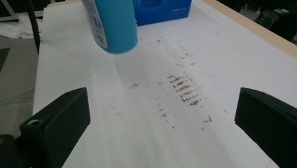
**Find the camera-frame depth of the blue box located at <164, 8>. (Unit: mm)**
392 millimetres

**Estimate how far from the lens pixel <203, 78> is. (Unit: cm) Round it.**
28 centimetres

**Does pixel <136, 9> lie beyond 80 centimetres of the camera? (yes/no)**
No

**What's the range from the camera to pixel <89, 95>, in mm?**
253 millimetres

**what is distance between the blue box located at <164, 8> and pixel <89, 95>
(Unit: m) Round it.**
0.29 metres

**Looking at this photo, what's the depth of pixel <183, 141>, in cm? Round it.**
21 centimetres

